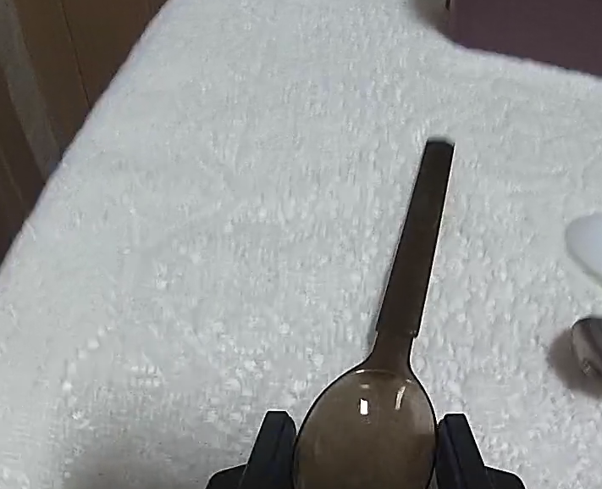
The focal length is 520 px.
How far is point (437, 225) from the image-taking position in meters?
0.18

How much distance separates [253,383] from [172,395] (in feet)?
0.08

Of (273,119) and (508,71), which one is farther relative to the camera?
(508,71)

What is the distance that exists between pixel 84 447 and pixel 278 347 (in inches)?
2.55

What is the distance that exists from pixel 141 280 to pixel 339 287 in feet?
0.22

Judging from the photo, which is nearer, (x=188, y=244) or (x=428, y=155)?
(x=188, y=244)

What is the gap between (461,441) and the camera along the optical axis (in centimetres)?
9.9

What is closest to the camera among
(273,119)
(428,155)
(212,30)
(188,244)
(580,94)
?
(188,244)

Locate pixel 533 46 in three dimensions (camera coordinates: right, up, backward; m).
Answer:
(0.129, 0.116, -0.262)

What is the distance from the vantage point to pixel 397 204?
0.19 m

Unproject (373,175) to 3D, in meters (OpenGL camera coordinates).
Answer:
(0.028, 0.027, -0.200)

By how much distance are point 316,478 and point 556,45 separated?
0.867 ft

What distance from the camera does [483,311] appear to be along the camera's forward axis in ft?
0.51

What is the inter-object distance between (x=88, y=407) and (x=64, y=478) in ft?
0.07

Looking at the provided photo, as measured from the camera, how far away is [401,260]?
6.56 inches

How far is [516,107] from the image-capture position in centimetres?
23.5

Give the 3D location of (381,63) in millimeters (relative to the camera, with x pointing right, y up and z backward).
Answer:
(41, 96, -262)

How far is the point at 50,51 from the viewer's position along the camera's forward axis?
1.669ft

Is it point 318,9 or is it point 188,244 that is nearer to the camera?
point 188,244

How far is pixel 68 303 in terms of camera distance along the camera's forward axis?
0.16 metres

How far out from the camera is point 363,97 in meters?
0.24

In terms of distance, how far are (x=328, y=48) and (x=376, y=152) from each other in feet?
0.32

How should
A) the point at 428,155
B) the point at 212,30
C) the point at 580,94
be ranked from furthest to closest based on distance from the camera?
the point at 212,30
the point at 580,94
the point at 428,155
